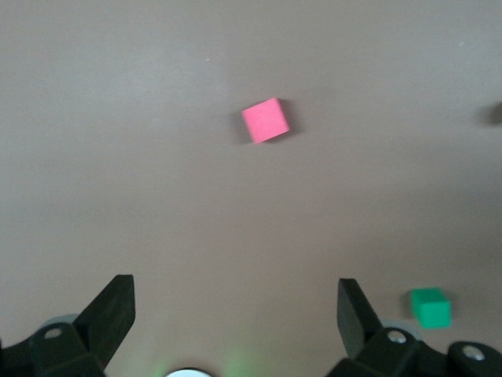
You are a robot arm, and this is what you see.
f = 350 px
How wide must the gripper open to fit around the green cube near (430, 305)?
0.064 meters
